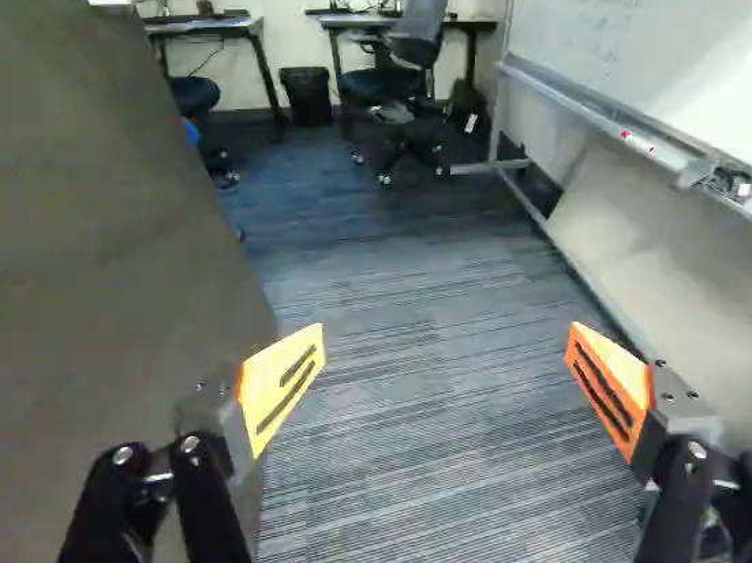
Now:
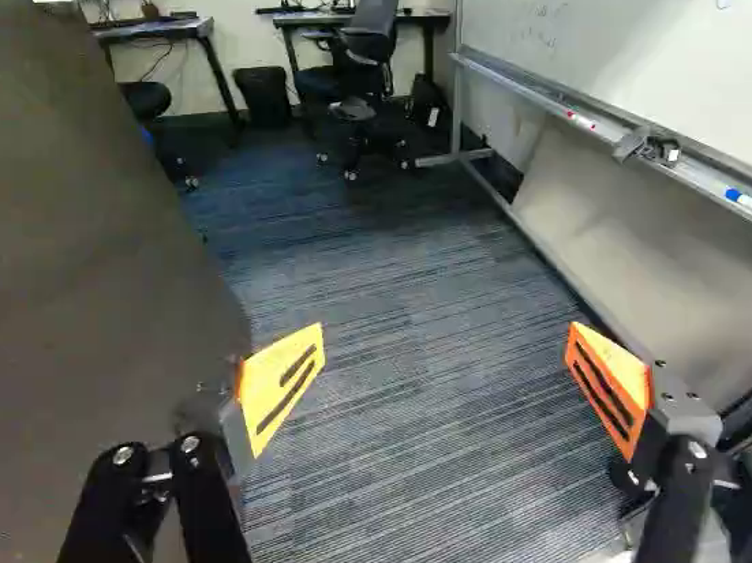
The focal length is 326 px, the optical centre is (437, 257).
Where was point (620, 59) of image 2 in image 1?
[688, 79]
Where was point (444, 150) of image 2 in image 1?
[480, 158]
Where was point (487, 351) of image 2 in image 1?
[516, 375]
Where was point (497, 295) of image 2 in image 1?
[528, 315]
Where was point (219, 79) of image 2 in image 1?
[265, 77]
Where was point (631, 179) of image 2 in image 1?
[687, 208]
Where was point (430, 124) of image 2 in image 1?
[467, 130]
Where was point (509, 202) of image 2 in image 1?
[545, 217]
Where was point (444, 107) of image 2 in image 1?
[483, 113]
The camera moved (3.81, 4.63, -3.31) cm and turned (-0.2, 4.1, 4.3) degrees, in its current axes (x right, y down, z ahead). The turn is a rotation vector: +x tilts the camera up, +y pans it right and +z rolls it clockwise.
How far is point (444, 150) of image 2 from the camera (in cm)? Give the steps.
Match in image 1: (480, 158)
Lens distortion: small
Without the rotation = (480, 158) rotated by (0.2, -4.1, -4.3) degrees = (449, 155)
Parallax in x = 449 - 444 = 5 px, too small to triangulate
Depth ≈ 241.2 cm
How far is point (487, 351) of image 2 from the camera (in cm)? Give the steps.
Match in image 1: (516, 375)
Lens distortion: small
Without the rotation = (516, 375) rotated by (0.2, -4.1, -4.3) degrees = (500, 367)
Parallax in y = 367 - 351 = 16 px
Pixels from centre = 367 - 257 = 110 px
Depth = (focal length × move down - pixels from centre × move ahead) / parallax = (326 × 4.63 - 110 × (-3.31)) / 16 = (1509.38 - (-364.1)) / 16 = 1873.48 / 16 = 117.1 cm
